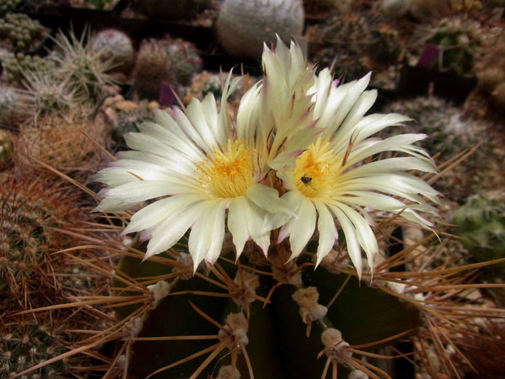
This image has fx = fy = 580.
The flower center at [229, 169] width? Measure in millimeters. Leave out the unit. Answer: 24
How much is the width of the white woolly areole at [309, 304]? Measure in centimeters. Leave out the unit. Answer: 0.9
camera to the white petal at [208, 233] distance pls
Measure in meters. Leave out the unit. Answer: 0.205
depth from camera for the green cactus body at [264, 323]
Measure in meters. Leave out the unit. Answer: 0.246
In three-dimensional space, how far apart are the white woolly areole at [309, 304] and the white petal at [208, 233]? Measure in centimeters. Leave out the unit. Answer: 5.8
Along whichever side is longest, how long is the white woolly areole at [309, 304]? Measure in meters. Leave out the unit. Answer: 0.014
